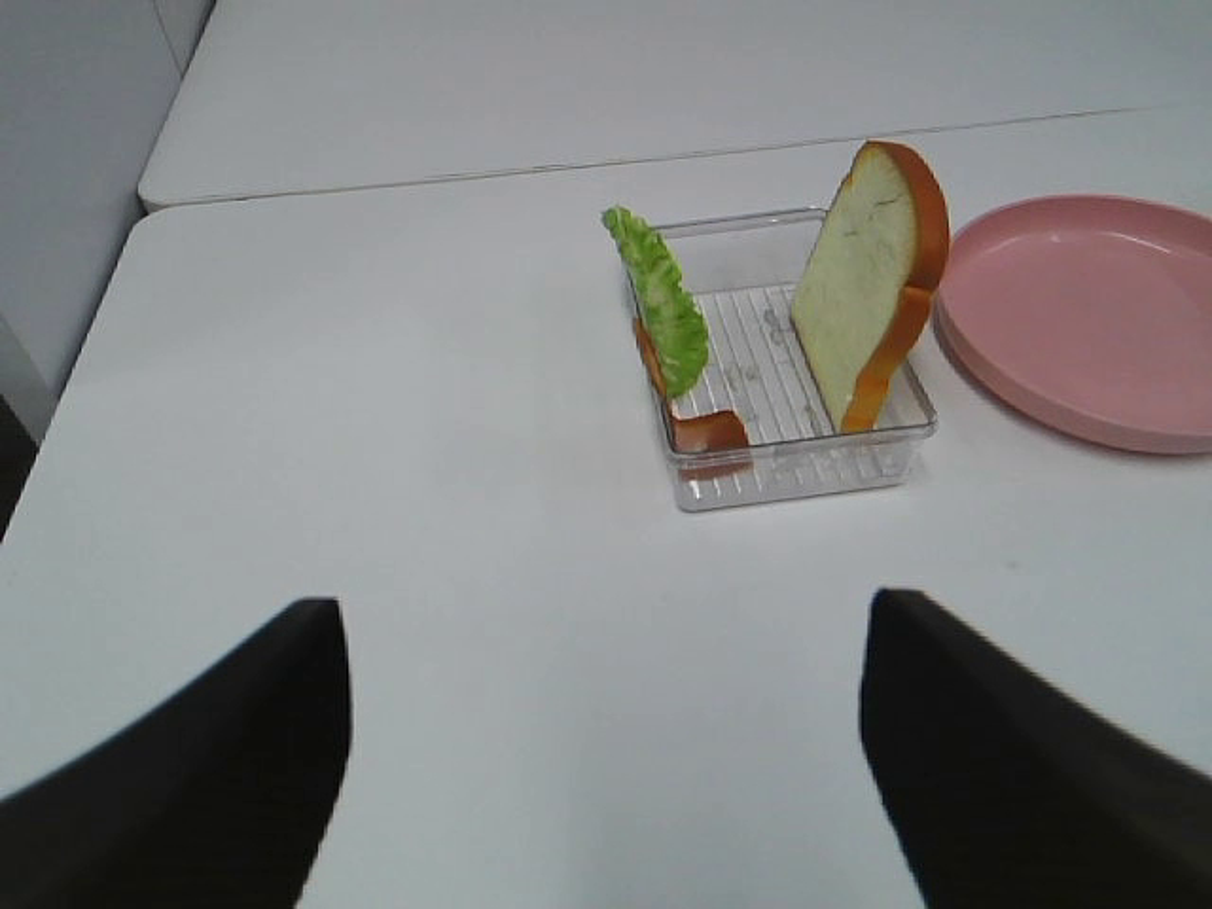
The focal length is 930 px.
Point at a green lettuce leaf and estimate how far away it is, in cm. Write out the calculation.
Pixel: (675, 322)
Edges: (631, 213), (695, 381)
Span in the image = sqrt((695 - 631)^2 + (381 - 213)^2) = 180 px
Real span: about 10.8 cm
Depth = focal length * real span / span in the image = 930 * 10.8 / 180 = 55.8 cm
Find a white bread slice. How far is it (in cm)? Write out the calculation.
Pixel: (860, 311)
Edges: (823, 399), (920, 159)
Span in the image = sqrt((920 - 823)^2 + (399 - 159)^2) = 259 px
Real span: about 13.7 cm
Depth = focal length * real span / span in the image = 930 * 13.7 / 259 = 49.2 cm
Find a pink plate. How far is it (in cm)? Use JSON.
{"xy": [1074, 298], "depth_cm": 57.9}
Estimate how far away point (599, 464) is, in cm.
50.8
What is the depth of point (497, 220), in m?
0.671
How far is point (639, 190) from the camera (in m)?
0.691
